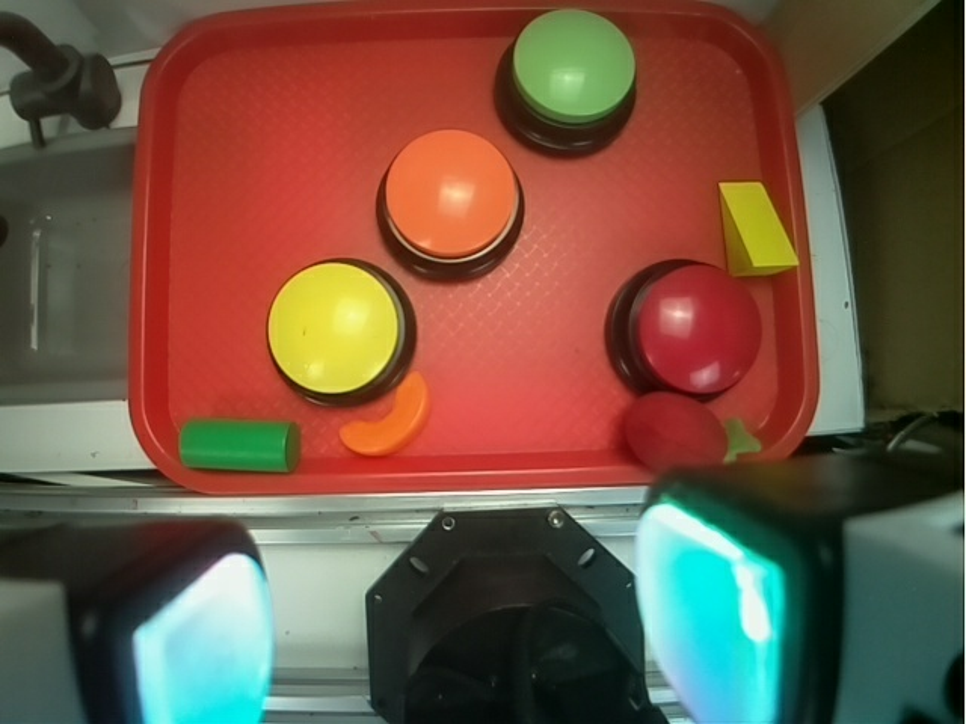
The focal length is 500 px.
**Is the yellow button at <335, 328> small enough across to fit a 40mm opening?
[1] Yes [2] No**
2

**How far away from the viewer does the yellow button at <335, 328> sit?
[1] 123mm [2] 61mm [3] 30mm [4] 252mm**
4

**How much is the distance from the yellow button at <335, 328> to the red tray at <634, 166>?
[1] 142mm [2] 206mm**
2

